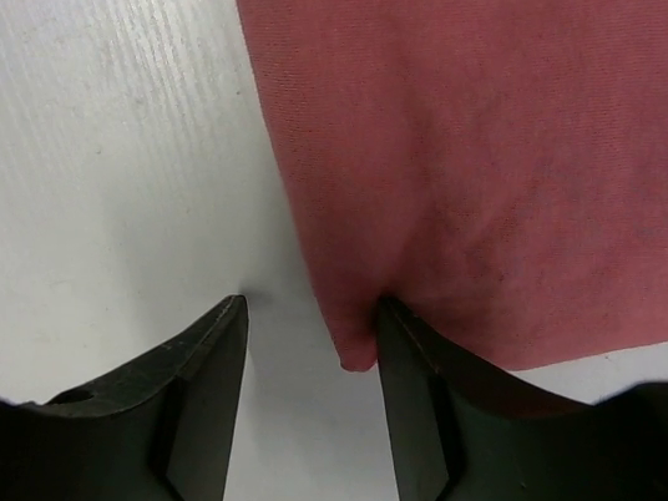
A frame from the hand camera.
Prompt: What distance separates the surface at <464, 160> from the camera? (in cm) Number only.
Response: 13.1

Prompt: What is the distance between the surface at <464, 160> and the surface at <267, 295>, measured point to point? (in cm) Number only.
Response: 7.0

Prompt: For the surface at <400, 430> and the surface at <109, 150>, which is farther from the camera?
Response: surface at <109, 150>

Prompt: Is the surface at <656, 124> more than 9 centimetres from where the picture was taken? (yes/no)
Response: Yes

